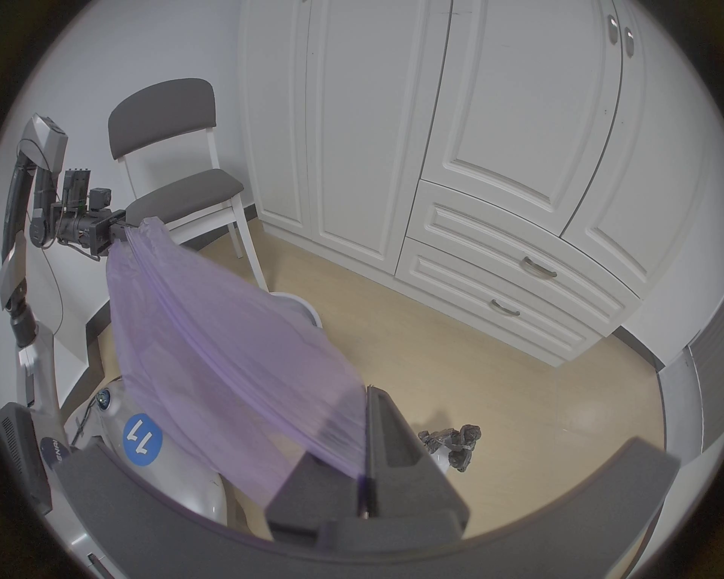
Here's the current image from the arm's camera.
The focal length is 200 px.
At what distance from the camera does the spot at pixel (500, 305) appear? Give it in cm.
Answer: around 54.8 cm
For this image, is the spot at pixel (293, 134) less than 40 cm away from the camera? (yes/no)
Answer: no
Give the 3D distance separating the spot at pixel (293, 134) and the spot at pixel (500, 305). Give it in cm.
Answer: around 90.3 cm
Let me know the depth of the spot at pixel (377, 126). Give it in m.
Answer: around 0.427 m
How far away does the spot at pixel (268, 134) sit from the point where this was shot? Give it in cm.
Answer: around 58.7 cm
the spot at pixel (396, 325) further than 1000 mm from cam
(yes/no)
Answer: no
